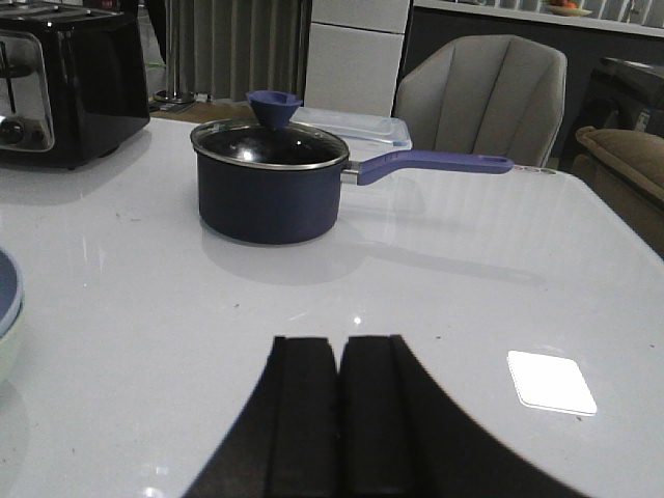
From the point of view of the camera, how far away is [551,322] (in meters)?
0.470

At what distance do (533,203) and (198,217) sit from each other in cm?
46.9

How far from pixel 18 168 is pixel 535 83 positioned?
127.4cm

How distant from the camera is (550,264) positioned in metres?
0.576

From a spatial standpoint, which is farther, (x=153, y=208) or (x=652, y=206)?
(x=652, y=206)

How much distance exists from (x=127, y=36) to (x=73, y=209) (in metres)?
0.303

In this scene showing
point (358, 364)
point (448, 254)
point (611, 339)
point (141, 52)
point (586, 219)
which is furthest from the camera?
point (141, 52)

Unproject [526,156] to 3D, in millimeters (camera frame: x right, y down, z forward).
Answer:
(539, -220, 1399)

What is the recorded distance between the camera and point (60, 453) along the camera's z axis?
0.964 feet

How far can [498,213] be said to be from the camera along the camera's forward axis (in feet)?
2.262

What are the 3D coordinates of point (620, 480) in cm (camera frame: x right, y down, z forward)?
(18.2, 15.2, 32.0)

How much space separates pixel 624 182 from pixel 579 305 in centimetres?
114.8

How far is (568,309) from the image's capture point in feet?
1.620

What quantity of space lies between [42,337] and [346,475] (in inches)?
14.49

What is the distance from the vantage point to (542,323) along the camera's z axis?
0.467 m

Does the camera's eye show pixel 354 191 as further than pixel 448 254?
Yes

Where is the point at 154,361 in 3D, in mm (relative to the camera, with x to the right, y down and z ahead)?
(-125, 89, 368)

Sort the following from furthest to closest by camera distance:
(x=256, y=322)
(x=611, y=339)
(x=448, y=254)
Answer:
(x=448, y=254) > (x=611, y=339) > (x=256, y=322)

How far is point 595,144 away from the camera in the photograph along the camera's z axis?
1639 millimetres

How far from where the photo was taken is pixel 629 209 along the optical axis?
1409 mm

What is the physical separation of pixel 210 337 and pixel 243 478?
0.338 m

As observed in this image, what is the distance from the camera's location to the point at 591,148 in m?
1.643

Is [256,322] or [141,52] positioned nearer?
[256,322]
